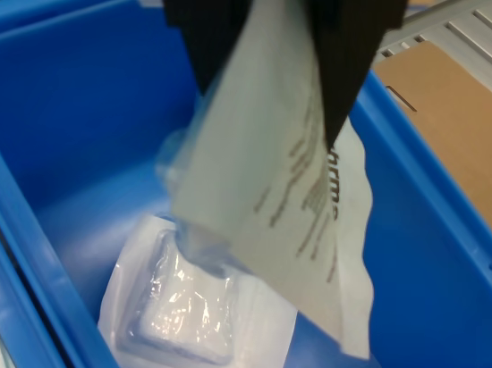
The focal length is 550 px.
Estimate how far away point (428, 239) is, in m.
0.227
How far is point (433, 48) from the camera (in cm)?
48.5
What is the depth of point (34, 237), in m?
0.174
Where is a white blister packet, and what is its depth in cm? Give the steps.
Location: (176, 323)
Edges: (110, 281), (288, 346)
Apparent size = √((288 - 110)² + (346 - 281)²) = 189 px
Physical size ≈ 8.5 cm
Distance from the camera = focal length × physical size / apparent size = 550 × 8.5 / 189 = 24.7 cm
